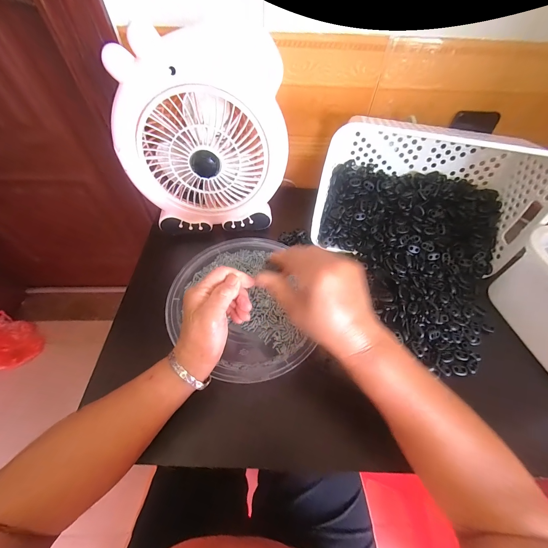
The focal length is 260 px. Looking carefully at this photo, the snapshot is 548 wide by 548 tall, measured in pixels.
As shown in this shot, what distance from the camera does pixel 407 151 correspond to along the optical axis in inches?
17.47

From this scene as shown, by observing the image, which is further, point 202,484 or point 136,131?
point 202,484

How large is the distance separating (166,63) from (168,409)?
0.399 meters

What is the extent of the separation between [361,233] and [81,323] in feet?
4.834

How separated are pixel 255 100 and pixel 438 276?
39.0 cm

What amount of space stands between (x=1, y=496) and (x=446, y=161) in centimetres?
68.0

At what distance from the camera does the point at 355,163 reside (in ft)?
1.548

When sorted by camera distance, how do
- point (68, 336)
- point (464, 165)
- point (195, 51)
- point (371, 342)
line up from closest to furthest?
point (371, 342) < point (195, 51) < point (464, 165) < point (68, 336)

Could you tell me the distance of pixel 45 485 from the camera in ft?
0.701

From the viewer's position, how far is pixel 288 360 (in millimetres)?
352

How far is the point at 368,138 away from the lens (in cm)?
44.4

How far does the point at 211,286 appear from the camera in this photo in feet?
0.925

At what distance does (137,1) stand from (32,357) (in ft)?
4.536

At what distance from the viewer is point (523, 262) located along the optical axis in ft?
1.201

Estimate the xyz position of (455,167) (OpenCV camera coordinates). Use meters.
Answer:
(0.311, -0.183, 0.445)

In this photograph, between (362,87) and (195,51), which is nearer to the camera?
(195,51)

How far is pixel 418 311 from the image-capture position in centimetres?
39.0

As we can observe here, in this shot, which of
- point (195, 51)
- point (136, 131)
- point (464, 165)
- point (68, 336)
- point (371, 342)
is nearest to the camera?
point (371, 342)

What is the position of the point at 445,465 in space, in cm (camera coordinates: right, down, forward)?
(14.9, 16.6, 22.5)

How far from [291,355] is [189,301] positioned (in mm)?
163

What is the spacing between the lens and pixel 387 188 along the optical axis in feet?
1.506

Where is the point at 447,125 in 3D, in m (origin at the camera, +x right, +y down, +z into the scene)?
(0.323, -0.278, 0.484)

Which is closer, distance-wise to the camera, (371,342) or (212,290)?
(371,342)
